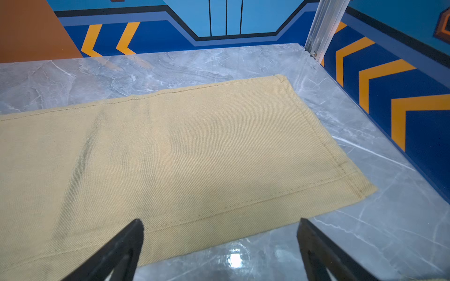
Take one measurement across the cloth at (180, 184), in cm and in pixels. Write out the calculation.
Physical size ≈ 23.6 cm
Edge pixels: (165, 89), (191, 252)
Size in the image = √((191 − 165)² + (252 − 89)²) = 165 px
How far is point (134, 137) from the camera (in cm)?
22.3
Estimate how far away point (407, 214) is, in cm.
15.7
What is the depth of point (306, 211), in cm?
16.1
